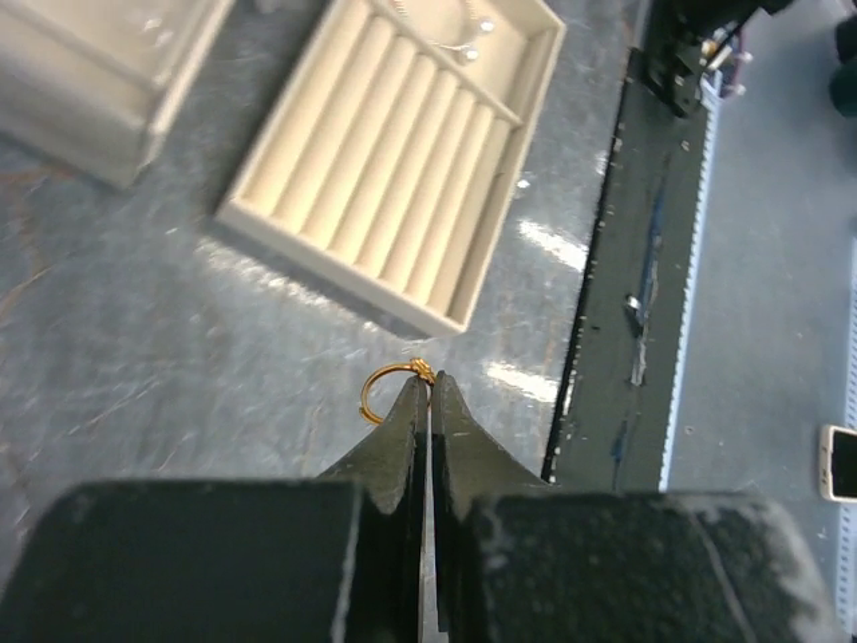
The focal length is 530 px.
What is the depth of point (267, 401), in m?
0.249
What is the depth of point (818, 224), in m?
0.621
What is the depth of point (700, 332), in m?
0.460
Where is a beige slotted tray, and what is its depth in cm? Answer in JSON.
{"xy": [379, 173], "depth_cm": 27.8}
